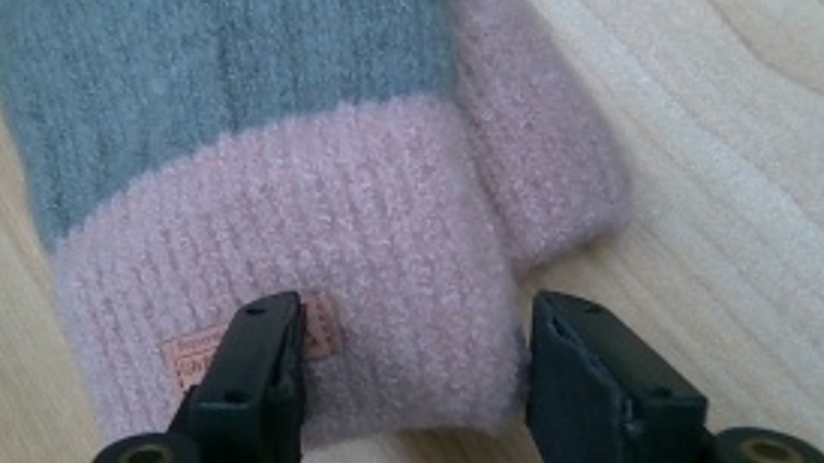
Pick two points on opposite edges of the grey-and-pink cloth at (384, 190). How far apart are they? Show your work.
Physical size ≈ 11.4 cm
Edges: (31, 190), (627, 190)
Size in the image = 627 - 31 = 596 px
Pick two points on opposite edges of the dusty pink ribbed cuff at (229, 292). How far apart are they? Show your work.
Physical size ≈ 6.8 cm
Edges: (62, 315), (500, 256)
Size in the image = sqrt((500 - 62)^2 + (315 - 256)^2) = 442 px
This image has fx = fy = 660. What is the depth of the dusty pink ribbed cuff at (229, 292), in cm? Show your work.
Distance = focal length * physical size / size in the image = 660 * 6.8 / 442 = 10.2 cm
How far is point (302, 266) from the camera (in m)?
0.093
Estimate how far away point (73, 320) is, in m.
0.103
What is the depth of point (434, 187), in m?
0.091
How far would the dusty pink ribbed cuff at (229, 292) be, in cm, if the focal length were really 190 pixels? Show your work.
Distance = focal length * physical size / size in the image = 190 * 6.8 / 442 = 2.9 cm
